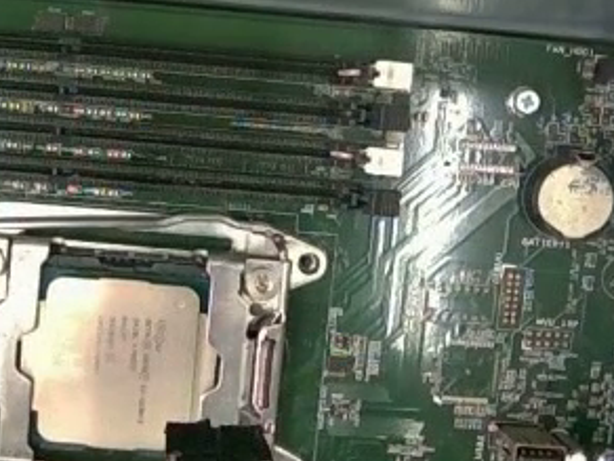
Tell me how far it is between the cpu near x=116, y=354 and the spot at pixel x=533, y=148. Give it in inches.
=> 4.8in
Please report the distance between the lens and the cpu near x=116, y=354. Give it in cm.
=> 21.2cm
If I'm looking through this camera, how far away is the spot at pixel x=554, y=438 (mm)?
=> 240mm
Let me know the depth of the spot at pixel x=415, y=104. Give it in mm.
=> 225mm
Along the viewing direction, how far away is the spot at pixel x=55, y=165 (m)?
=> 0.208m
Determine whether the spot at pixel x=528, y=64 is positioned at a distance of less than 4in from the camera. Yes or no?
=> no
